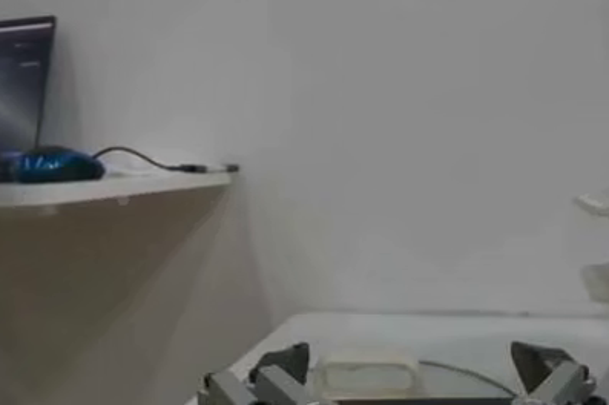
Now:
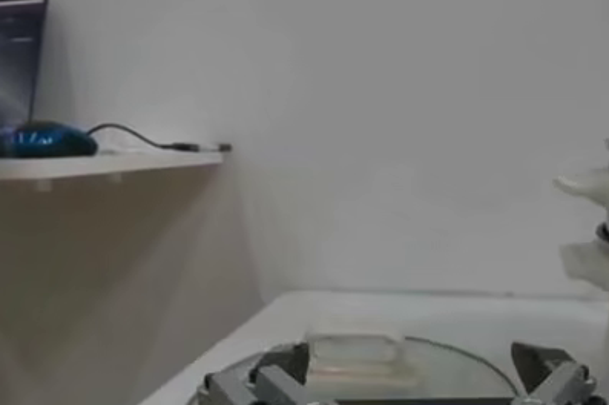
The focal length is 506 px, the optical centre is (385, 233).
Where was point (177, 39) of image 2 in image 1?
[183, 60]
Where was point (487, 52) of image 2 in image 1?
[496, 69]
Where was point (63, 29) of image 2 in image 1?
[71, 53]
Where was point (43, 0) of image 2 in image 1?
[51, 25]
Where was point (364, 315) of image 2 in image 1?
[376, 337]
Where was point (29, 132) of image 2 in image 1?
[36, 157]
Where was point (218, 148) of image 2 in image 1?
[226, 168]
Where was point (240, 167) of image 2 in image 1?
[248, 188]
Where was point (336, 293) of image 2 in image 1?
[347, 315]
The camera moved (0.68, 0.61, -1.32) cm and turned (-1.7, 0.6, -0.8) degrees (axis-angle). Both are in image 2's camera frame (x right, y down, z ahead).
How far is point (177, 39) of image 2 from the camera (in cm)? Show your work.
In image 1: (183, 60)
Lens distortion: small
With the camera's turn undone = (183, 60) rotated by (1.7, -0.6, 0.8) degrees = (177, 39)
Shift in x = 177 - 177 = 0 px, too small to triangulate
Estimated depth ≈ 76.0 cm
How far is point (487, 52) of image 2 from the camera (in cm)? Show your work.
In image 1: (496, 69)
Lens distortion: small
With the camera's turn undone = (496, 69) rotated by (1.7, -0.6, 0.8) degrees = (494, 54)
Shift in x = 494 - 487 = 7 px, too small to triangulate
Estimated depth ≈ 68.0 cm
